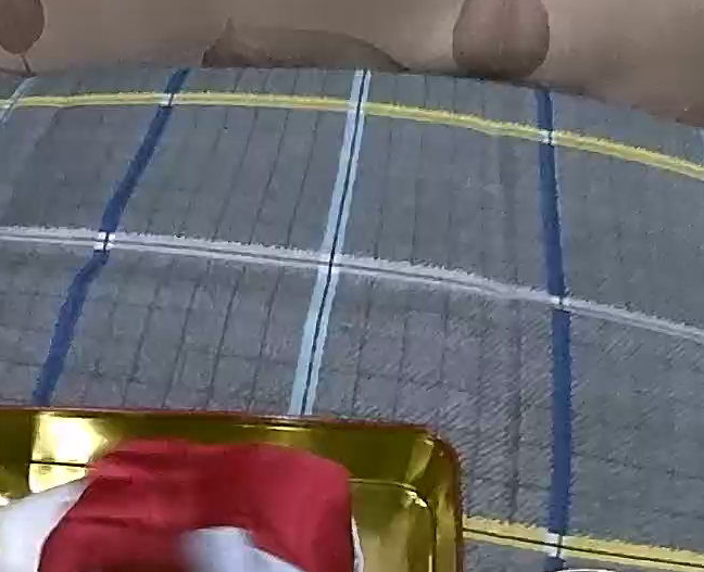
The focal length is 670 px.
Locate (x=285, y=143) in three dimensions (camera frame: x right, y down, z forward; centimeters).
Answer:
(-3.2, -7.5, 34.3)

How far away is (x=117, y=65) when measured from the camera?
0.389m

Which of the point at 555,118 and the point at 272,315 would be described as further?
the point at 555,118

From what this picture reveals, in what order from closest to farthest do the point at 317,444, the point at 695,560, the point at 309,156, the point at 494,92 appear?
the point at 317,444
the point at 695,560
the point at 309,156
the point at 494,92

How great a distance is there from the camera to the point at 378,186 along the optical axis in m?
0.326

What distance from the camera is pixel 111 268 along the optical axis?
0.287 meters

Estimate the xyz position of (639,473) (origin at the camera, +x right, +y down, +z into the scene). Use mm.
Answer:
(118, 68, 244)

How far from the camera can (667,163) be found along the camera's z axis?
351 millimetres

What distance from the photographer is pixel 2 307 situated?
0.893 ft

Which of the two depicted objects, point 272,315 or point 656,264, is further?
point 656,264

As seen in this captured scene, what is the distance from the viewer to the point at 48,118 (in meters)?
0.359

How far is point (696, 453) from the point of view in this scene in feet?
0.827

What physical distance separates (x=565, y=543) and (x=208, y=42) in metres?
0.325

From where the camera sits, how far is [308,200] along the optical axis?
1.042 ft

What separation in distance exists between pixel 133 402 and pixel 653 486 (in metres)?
0.211

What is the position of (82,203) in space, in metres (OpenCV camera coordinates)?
(-0.132, -0.045, 0.313)

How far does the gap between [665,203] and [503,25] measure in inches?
5.02

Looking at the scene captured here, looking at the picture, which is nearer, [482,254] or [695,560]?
[695,560]

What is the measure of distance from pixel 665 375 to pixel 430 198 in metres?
0.136

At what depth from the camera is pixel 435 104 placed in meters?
0.365

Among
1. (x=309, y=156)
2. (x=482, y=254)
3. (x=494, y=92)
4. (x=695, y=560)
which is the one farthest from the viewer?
(x=494, y=92)

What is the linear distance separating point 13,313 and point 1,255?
40mm

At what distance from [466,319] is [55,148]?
23.6 centimetres
